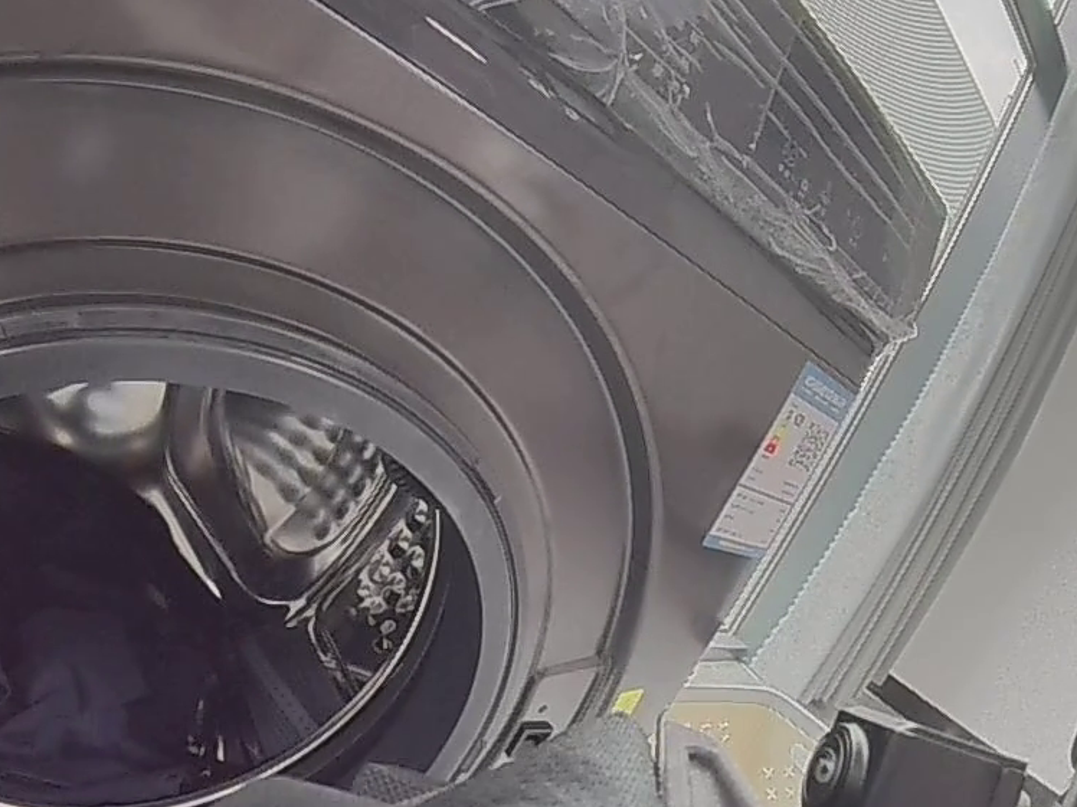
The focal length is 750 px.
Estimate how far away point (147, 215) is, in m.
0.184
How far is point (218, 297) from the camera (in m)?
0.205
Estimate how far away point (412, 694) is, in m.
0.357
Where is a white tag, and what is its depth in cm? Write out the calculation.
Location: (796, 446)
Endpoints: (733, 554), (836, 379)
Size in pixels = √((836 − 733)² + (554 − 379)²) = 203 px
True size ≈ 11.2 cm
Depth = focal length × true size / size in pixels = 750 × 11.2 / 203 = 41.4 cm
